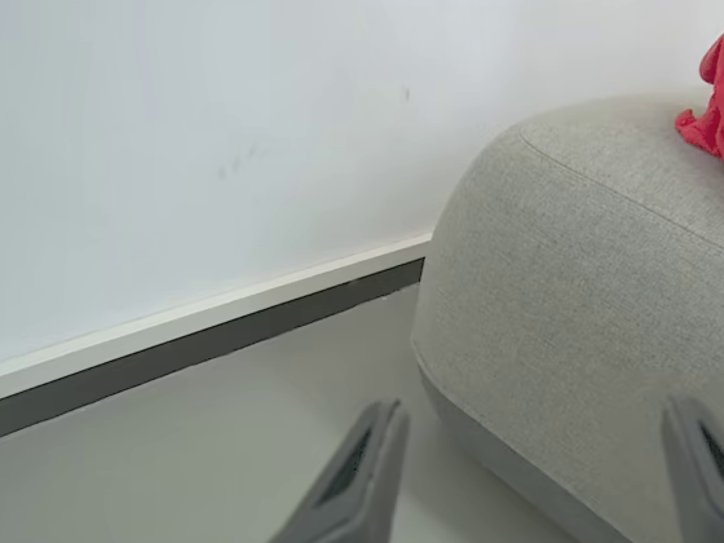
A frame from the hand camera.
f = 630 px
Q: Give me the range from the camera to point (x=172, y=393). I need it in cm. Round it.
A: approximately 68 centimetres
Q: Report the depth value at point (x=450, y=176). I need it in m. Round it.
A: approximately 0.83 metres
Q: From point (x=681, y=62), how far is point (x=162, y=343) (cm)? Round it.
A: approximately 96 centimetres
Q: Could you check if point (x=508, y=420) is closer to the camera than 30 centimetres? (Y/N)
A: N
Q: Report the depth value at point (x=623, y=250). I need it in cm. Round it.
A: approximately 40 centimetres
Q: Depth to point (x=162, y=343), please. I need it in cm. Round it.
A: approximately 65 centimetres
